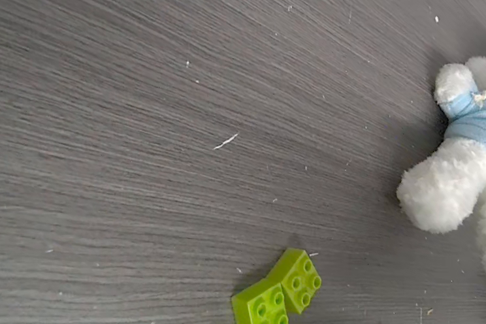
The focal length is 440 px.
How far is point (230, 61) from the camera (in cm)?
31.7
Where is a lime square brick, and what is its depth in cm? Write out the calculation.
Pixel: (261, 317)
Endpoints: (236, 318), (285, 308)
Span in the image = sqrt((285 - 236)^2 + (318 - 308)^2) = 50 px
Actual span: about 3.6 cm
Depth = focal length * actual span / span in the image = 440 * 3.6 / 50 = 31.7 cm
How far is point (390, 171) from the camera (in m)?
0.454
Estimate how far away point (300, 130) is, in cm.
36.3
